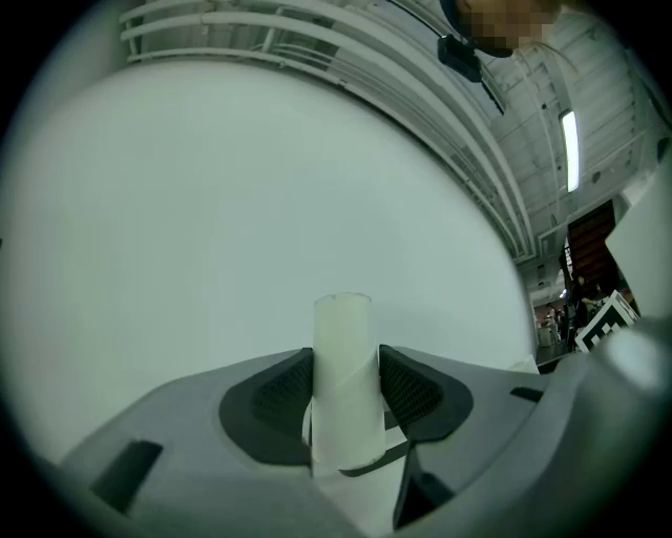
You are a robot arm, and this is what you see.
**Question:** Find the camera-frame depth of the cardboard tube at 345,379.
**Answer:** roughly 9.2 cm

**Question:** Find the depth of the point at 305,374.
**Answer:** roughly 9.3 cm

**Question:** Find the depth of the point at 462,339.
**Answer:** roughly 36.8 cm

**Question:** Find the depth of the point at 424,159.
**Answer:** roughly 89.5 cm

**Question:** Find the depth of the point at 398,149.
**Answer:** roughly 69.1 cm

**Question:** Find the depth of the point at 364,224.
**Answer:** roughly 33.4 cm

